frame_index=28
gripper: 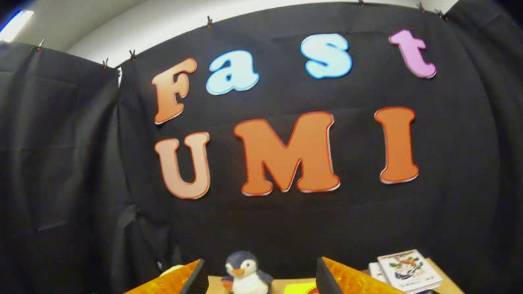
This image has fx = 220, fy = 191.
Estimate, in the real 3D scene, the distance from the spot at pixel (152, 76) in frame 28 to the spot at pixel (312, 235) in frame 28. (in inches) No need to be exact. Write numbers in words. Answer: forty-six inches
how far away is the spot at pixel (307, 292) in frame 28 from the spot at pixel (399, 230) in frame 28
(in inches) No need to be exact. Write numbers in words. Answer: sixteen inches
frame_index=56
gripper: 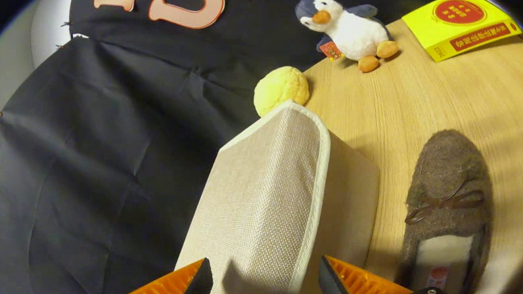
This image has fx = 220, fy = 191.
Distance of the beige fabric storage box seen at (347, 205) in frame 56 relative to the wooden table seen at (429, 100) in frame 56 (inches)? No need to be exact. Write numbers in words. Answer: nine inches
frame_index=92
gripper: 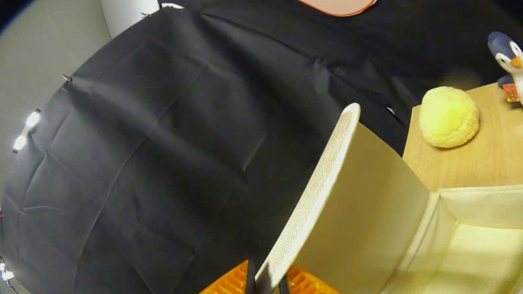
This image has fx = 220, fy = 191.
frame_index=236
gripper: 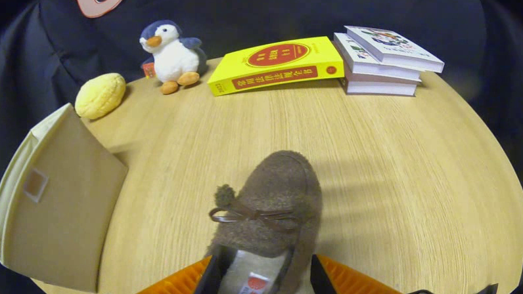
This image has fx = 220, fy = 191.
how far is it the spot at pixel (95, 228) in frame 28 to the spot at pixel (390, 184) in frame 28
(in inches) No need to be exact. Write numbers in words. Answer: fifty-one inches
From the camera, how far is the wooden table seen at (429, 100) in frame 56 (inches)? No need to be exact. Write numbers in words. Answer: nine inches
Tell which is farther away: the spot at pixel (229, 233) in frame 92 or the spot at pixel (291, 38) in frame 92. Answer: the spot at pixel (291, 38) in frame 92
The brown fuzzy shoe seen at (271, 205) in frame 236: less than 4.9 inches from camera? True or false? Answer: false
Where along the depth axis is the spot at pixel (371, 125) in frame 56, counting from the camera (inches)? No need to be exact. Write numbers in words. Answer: thirteen inches
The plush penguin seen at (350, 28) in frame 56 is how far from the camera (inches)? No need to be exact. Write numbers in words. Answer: thirteen inches
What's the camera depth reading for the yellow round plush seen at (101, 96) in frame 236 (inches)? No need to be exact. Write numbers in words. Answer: eighteen inches
